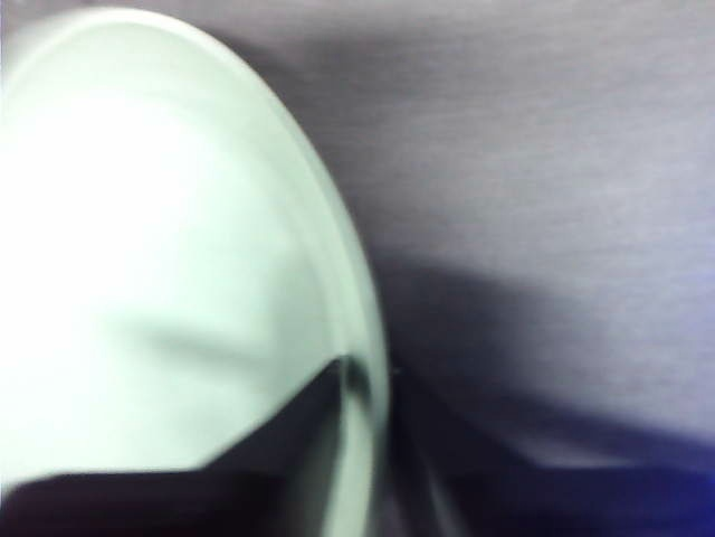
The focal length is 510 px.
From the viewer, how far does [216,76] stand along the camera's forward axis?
0.151 m

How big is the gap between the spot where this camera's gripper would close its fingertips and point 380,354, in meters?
0.008

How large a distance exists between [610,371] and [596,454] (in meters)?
0.019

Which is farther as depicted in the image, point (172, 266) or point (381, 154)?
point (172, 266)

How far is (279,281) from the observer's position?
14.4 cm

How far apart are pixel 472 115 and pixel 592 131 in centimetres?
2.9

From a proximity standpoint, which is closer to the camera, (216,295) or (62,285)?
(216,295)

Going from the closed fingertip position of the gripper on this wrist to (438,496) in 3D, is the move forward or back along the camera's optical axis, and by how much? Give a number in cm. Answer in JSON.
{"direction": "back", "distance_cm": 5.3}

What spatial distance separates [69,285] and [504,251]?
0.150 m

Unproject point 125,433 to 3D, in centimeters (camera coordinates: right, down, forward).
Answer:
(-8.0, 5.5, 17.1)

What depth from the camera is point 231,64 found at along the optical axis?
0.150 meters

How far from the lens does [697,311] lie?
10.8 centimetres

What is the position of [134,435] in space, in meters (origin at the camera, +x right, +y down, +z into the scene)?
(-0.077, 0.055, 0.169)

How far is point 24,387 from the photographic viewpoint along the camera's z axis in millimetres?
191

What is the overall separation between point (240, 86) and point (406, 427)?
0.106 meters

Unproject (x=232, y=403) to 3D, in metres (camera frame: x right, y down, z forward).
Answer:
(-0.040, 0.040, 0.152)

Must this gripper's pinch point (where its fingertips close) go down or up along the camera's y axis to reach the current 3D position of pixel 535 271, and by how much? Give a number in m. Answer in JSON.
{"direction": "up", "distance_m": 0.026}

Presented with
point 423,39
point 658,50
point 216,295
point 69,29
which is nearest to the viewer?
point 658,50

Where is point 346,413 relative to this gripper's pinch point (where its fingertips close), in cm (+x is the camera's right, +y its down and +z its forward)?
(-0.5, 1.0, -0.2)

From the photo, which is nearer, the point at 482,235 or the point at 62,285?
the point at 482,235

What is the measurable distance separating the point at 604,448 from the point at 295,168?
10.4 cm

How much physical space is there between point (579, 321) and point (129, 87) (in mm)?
152

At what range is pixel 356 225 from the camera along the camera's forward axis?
0.467 feet

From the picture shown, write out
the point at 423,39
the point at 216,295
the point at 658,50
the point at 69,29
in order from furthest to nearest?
the point at 69,29
the point at 216,295
the point at 423,39
the point at 658,50

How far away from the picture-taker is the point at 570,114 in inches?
4.62

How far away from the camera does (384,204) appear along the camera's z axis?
136 mm

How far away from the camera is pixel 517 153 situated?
12.3 cm
